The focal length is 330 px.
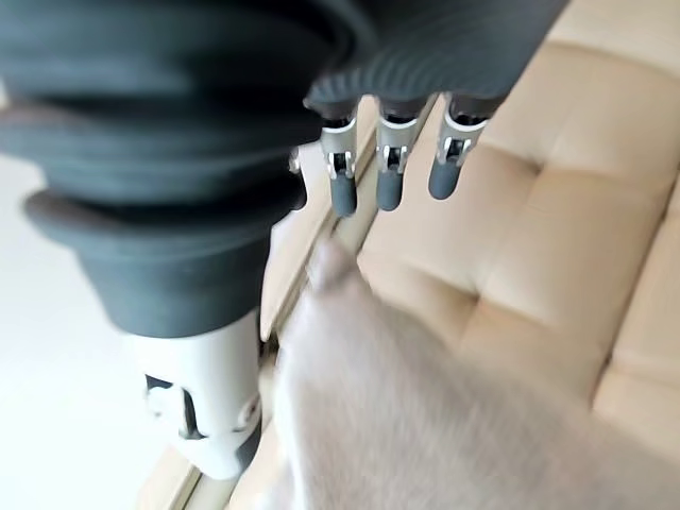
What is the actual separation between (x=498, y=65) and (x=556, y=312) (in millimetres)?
491

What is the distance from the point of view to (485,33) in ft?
0.21

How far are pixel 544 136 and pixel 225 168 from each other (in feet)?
2.03

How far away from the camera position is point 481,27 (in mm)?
62

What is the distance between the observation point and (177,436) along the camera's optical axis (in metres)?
0.09

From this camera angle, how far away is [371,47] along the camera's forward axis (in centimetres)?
6.5

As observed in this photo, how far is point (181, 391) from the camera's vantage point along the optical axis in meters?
0.08

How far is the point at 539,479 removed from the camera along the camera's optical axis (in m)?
0.11

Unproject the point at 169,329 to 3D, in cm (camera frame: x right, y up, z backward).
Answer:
(-3.1, -1.2, -6.8)

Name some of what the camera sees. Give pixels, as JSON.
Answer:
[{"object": "cushion", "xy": [425, 426]}]

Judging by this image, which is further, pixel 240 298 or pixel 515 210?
pixel 515 210

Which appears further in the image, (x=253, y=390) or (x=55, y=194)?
(x=253, y=390)

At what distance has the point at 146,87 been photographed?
0.146 ft

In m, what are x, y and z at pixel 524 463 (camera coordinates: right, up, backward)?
(0.066, -0.064, -0.111)

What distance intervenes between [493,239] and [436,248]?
0.08 meters

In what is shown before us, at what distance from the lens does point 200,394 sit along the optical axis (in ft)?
0.26

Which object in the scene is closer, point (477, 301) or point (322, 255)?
point (322, 255)

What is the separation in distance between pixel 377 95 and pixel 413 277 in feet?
1.54
